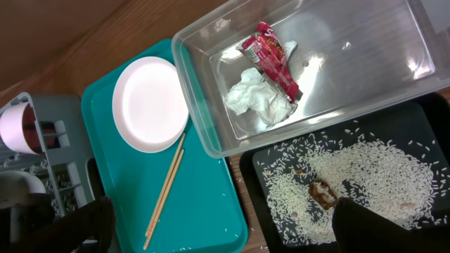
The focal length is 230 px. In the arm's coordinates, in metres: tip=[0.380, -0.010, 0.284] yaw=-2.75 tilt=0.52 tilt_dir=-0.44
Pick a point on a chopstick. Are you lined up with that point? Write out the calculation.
Chopstick: at (177, 158)
Where the gripper would land: (288, 139)
Gap right in the picture ≈ -0.208 m
Gap up in the picture ≈ -0.048 m
Picture right, in the arm's axes = (cos(yaw), sin(yaw)) = (cos(-2.75), sin(-2.75)) = (-0.924, -0.382)
Picture up, in the arm's axes = (-sin(yaw), cos(yaw)) = (0.382, -0.924)
Move = gap right * picture right + gap up * picture up = -0.208 * (-0.924, -0.382) + (-0.048) * (0.382, -0.924) = (0.174, 0.124) m
Target = tip + move = (0.380, -0.010) + (0.174, 0.124) = (0.554, 0.114) m
Length of the move = sqrt(0.174^2 + 0.124^2) = 0.214 m
Lined up (within 0.02 m)? 0.214 >= 0.02, so no
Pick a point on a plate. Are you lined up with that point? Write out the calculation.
Plate: at (150, 113)
Where the gripper would land: (288, 139)
Gap right in the picture ≈ -0.272 m
Gap up in the picture ≈ 0.039 m
Picture right, in the arm's axes = (cos(yaw), sin(yaw)) = (cos(-2.75), sin(-2.75)) = (-0.924, -0.382)
Picture up, in the arm's axes = (-sin(yaw), cos(yaw)) = (0.382, -0.924)
Move = gap right * picture right + gap up * picture up = -0.272 * (-0.924, -0.382) + 0.039 * (0.382, -0.924) = (0.266, 0.068) m
Target = tip + move = (0.380, -0.010) + (0.266, 0.068) = (0.646, 0.058) m
Length of the move = sqrt(0.266^2 + 0.068^2) = 0.275 m
Lined up (within 0.02 m)? 0.275 >= 0.02, so no
